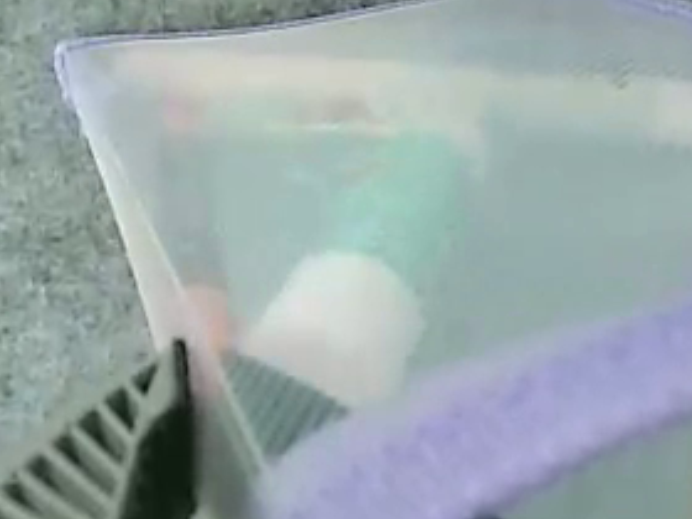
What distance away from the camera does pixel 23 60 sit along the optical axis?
0.256 meters

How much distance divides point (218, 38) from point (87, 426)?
0.166 m

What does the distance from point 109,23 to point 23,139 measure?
34 millimetres

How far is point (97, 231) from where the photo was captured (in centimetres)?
26.1

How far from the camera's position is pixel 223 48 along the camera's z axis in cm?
26.0

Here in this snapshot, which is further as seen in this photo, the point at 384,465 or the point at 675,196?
the point at 675,196

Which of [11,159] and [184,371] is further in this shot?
[11,159]

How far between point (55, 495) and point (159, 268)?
13.7cm

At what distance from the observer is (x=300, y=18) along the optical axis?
26.9 cm

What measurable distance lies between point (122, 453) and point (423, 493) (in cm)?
3.3

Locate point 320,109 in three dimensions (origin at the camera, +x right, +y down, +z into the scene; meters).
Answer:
(-0.006, -0.033, 0.243)

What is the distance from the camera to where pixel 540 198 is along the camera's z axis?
24.4cm

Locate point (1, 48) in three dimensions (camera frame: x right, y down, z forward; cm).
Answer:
(-8.0, -4.9, 25.5)

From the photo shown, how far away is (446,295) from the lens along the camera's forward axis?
0.781 ft

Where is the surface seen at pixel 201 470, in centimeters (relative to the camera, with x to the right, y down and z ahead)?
(-1.6, 2.3, 12.2)

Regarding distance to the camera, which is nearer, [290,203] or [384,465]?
[384,465]

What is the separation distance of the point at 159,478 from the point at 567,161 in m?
0.155

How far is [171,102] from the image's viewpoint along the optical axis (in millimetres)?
253

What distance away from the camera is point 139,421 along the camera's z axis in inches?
4.44

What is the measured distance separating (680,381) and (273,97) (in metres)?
0.165

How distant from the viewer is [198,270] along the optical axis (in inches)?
8.87
